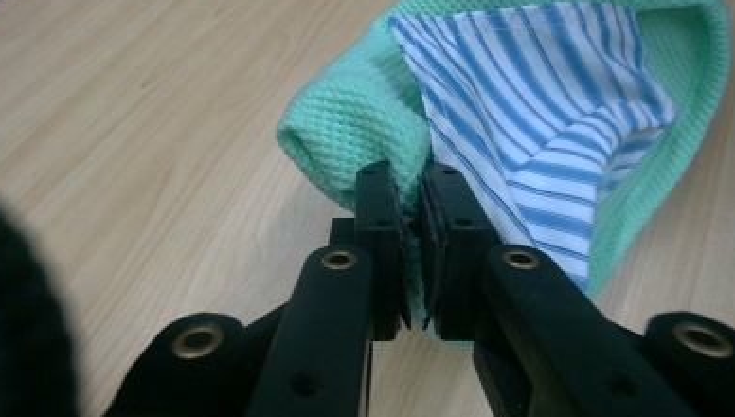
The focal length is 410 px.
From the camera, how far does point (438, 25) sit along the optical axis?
0.118m

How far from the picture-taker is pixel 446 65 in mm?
108

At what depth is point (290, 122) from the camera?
0.329 feet

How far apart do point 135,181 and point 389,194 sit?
0.210m

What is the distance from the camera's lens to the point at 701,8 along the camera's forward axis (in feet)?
0.427

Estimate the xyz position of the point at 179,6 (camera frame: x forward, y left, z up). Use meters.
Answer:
(0.312, 0.143, 0.154)

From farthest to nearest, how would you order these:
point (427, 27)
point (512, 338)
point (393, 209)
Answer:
point (427, 27), point (393, 209), point (512, 338)

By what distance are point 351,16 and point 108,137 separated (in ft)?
0.588

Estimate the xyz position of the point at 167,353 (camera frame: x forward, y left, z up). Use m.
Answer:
(0.058, 0.028, -0.020)

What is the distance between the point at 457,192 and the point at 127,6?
0.344 m

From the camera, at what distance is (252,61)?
0.278 meters

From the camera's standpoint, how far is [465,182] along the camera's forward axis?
0.301ft

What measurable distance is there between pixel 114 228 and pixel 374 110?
0.649ft

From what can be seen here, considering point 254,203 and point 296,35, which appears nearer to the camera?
point 254,203

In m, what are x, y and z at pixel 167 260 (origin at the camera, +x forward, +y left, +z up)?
(0.217, 0.105, -0.027)

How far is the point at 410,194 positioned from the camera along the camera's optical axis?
0.097 metres

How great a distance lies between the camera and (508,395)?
0.068 m

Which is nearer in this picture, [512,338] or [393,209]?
[512,338]

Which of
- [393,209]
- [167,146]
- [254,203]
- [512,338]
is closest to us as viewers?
[512,338]

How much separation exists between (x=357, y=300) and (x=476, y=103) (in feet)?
0.231

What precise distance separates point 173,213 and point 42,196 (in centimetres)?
8.4

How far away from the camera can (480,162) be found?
103 mm

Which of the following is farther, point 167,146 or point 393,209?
point 167,146
